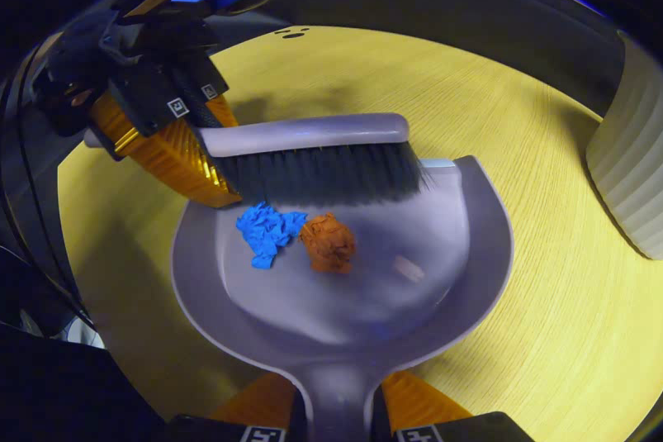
1. Suppose the dustpan is dragged straight away from the blue scrap near [266, 232]. Which way does it move in the camera's view, right or left?
right
2. Suppose the dustpan stays put and the blue scrap near [266, 232] gets nudged away from it. Seen from the camera, does the blue scrap near [266, 232] slide right or left?
left
